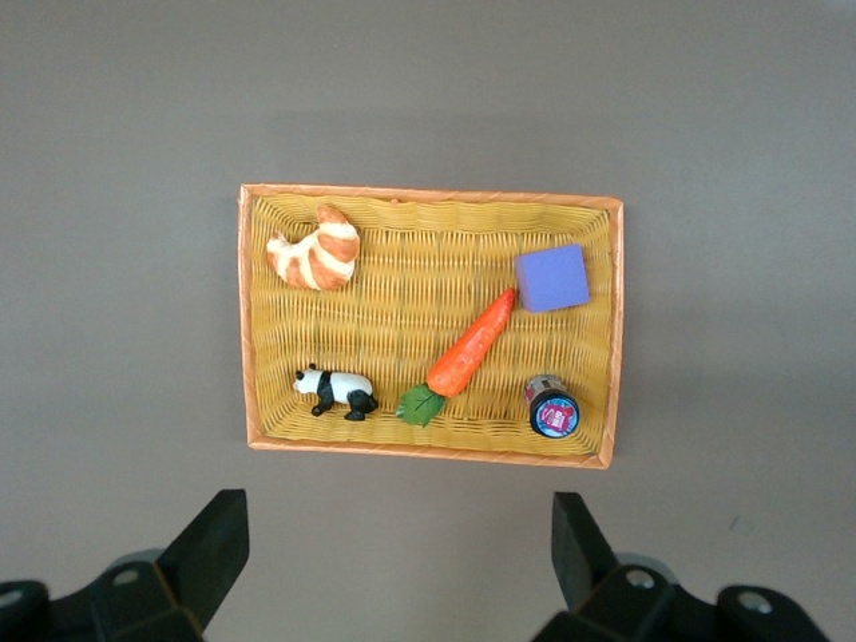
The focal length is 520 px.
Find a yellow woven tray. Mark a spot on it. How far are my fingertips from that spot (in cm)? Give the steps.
Where the fingertips would meet: at (399, 522), depth ≈ 16.4 cm
Yellow woven tray: at (435, 261), depth ≈ 59.1 cm
Forward = object depth - fingertip depth = 59.1 - 16.4 = 42.7 cm
Right of the fingertips ≈ 1.4 cm
Down from the fingertips ≈ -13.6 cm
Total distance = √(forward² + right² + down²) = √(42.7² + 1.4² + (-13.6)²) = 44.8 cm
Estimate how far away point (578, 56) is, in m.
0.563
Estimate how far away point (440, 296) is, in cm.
59.5
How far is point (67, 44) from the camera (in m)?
0.584
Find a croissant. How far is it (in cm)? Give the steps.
Position in the image: (316, 261)
Opposite edges: (282, 277), (355, 229)
Apparent size = √((355 - 282)² + (277 - 229)²) = 87 px
Physical size ≈ 9.5 cm
Distance = focal length × physical size / apparent size = 520 × 9.5 / 87 = 56.8 cm
